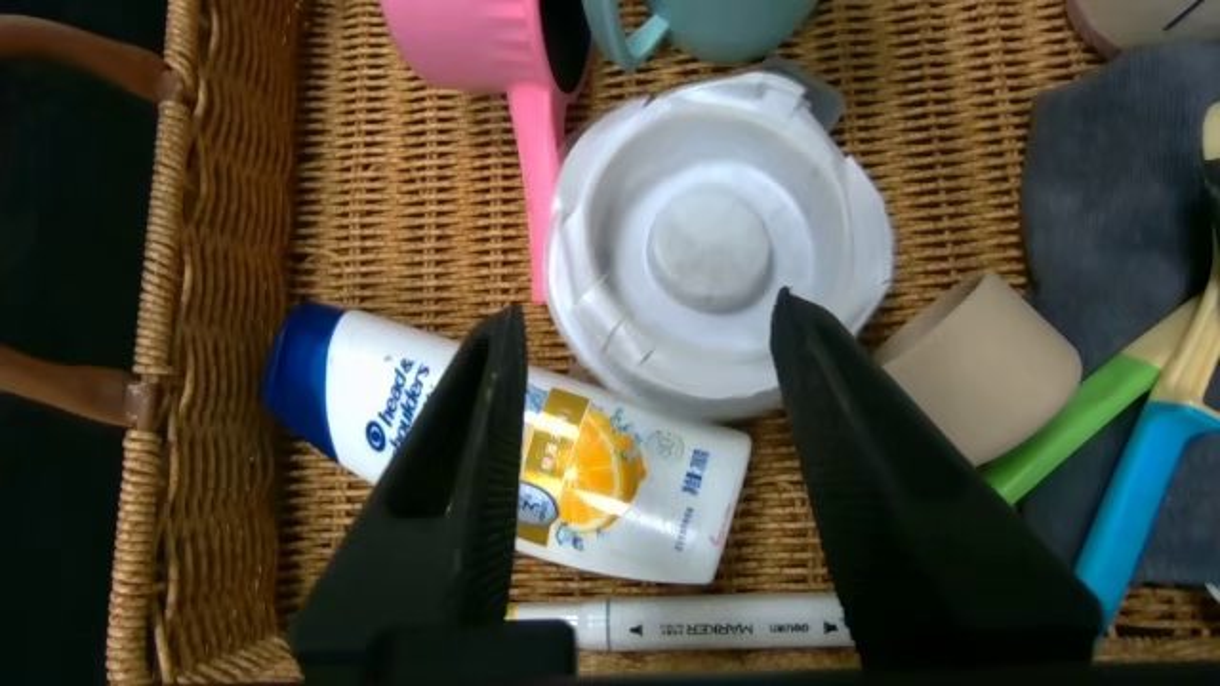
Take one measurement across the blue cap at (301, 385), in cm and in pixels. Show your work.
True span: about 4.7 cm
Edges: (299, 435), (306, 304)
Span in pixels = sqrt((306 - 299)^2 + (435 - 304)^2) = 131 px
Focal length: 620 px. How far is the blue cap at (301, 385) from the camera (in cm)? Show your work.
Depth = focal length * true span / span in pixels = 620 * 4.7 / 131 = 22.2 cm
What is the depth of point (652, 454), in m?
0.191
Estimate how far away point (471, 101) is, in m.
0.257
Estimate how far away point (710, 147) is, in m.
0.179
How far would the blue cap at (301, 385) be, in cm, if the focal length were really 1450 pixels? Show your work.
Depth = focal length * true span / span in pixels = 1450 * 4.7 / 131 = 52.0 cm
